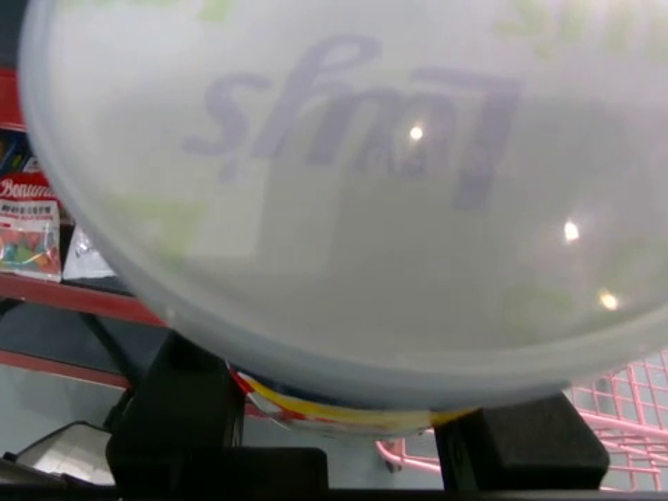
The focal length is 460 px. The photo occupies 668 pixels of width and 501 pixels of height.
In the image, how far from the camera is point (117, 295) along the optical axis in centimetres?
65.2

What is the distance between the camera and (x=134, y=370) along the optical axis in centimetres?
98.1

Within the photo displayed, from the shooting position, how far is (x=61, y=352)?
3.232 feet

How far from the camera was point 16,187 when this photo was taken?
663mm

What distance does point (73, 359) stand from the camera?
0.980 metres

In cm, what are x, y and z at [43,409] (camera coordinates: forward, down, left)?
(100.8, 37.5, 68.1)

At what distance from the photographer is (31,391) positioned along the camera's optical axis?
1.020m

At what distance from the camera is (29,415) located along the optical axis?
39.48 inches

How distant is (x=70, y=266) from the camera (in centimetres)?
64.7

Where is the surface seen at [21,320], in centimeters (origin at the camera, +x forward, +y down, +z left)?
(100.4, 16.6, 73.4)

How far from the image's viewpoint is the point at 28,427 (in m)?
0.994
